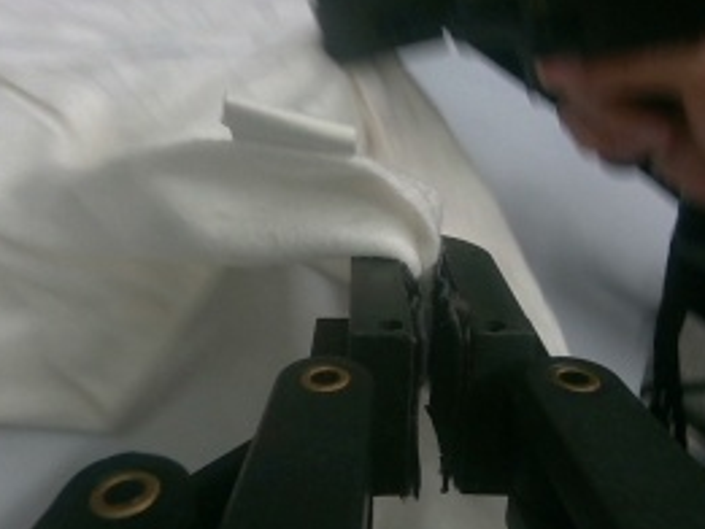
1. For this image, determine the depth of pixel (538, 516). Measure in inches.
3 inches.
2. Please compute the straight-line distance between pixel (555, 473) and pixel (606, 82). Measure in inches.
6 inches.
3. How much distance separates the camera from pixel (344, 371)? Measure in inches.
3 inches.
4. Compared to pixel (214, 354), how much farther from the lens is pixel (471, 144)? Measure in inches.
6 inches.
